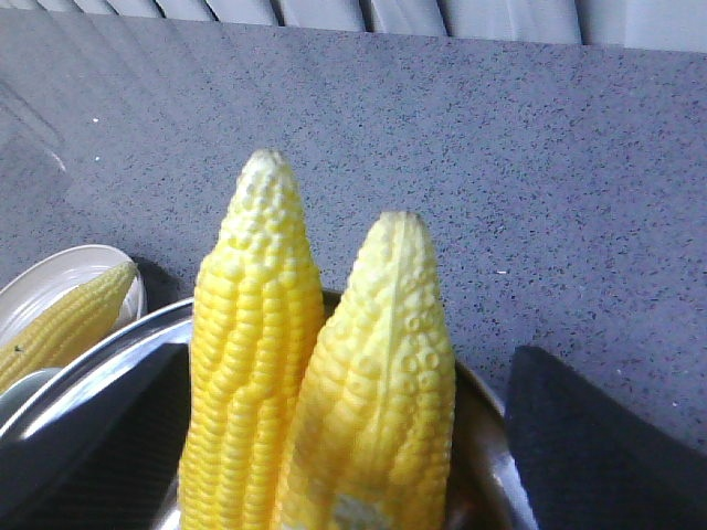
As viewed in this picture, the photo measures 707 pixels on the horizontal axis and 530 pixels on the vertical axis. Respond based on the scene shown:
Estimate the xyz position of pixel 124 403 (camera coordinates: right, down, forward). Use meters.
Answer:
(-0.037, 0.025, 0.088)

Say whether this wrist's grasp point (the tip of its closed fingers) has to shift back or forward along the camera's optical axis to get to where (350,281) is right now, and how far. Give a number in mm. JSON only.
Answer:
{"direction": "forward", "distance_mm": 27}

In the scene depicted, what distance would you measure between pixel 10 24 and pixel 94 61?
43.6 cm

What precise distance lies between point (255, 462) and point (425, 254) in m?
0.09

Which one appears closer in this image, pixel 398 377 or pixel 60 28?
pixel 398 377

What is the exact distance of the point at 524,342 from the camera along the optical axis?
30.7 cm

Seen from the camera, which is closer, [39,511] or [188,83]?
[39,511]

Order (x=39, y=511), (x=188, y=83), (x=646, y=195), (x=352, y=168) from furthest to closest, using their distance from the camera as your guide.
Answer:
(x=188, y=83) > (x=352, y=168) > (x=646, y=195) > (x=39, y=511)

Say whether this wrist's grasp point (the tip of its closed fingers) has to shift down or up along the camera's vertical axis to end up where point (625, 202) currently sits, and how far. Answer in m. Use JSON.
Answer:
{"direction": "up", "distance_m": 0.058}

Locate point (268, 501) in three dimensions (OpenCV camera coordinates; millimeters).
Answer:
(-28, 82, 179)

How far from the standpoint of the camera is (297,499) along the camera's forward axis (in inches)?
5.90

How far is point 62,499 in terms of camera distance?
0.07m

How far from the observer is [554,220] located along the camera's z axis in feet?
1.14

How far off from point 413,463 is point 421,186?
11.45 inches

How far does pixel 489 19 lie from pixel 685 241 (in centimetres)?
25.7

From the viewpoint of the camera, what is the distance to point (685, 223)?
314 mm

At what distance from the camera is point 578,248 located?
0.33m

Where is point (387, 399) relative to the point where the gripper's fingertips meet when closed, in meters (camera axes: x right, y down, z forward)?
(0.008, 0.008, 0.016)

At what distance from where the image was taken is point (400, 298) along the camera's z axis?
14.0 centimetres

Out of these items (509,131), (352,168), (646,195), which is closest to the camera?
(646,195)

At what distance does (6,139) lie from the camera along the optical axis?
0.75 m

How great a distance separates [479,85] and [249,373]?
35.4cm

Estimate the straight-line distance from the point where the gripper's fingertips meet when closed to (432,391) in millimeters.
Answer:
27

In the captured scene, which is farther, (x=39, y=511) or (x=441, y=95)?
(x=441, y=95)

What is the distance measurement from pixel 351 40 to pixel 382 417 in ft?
1.62

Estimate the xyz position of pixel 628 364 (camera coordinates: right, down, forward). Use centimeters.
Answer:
(13.9, 6.0, 28.2)

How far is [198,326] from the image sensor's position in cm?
17.2
